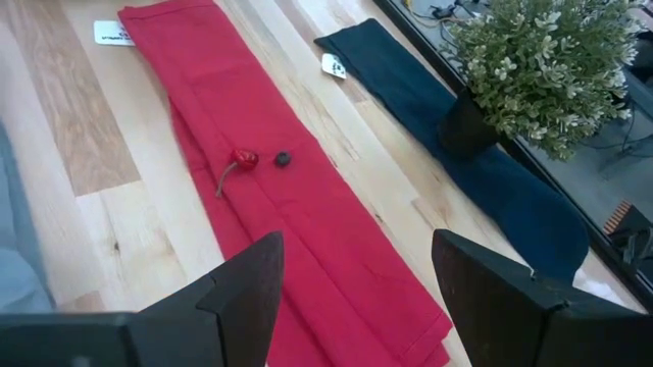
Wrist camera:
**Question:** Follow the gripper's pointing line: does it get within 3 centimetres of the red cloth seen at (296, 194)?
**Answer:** no

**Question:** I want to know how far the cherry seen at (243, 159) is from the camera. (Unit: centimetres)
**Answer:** 29.4 centimetres

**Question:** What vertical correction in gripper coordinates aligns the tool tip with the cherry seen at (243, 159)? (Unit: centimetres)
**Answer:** 2.7 centimetres down

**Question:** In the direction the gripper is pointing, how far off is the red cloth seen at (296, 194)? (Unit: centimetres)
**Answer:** 19.5 centimetres

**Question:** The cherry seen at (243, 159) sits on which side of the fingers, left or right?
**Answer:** left

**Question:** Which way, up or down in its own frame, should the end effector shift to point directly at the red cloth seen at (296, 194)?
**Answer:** down

